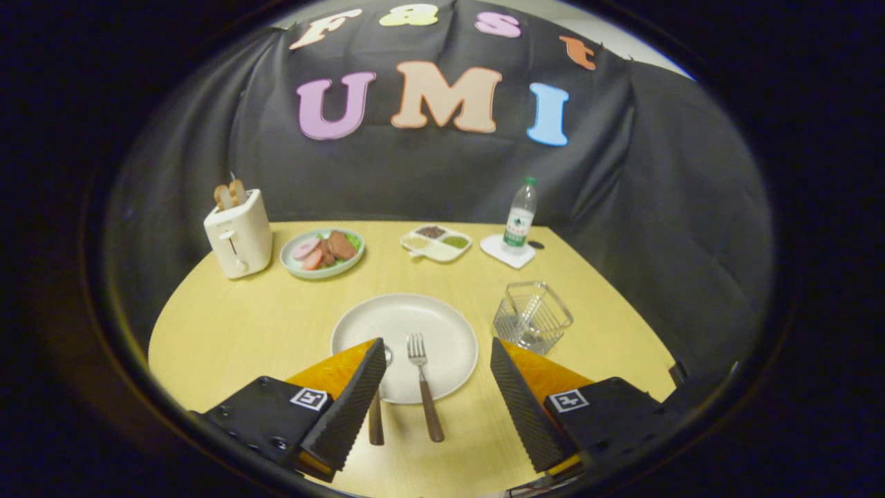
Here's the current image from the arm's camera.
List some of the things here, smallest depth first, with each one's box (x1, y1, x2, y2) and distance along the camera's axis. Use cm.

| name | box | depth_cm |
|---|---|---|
| silver fork | [407, 333, 445, 442] | 28.5 |
| white round plate | [330, 293, 478, 404] | 29.8 |
| metal wire basket | [494, 282, 573, 354] | 35.5 |
| sliced meat | [301, 248, 323, 270] | 39.6 |
| oval plate | [279, 228, 366, 280] | 40.8 |
| sliced meat | [328, 231, 357, 260] | 46.8 |
| plastic water bottle | [504, 176, 537, 248] | 55.5 |
| white divided dish | [400, 224, 472, 263] | 56.9 |
| white divided dish | [480, 234, 537, 269] | 65.5 |
| colorful letter | [528, 82, 570, 146] | 69.4 |

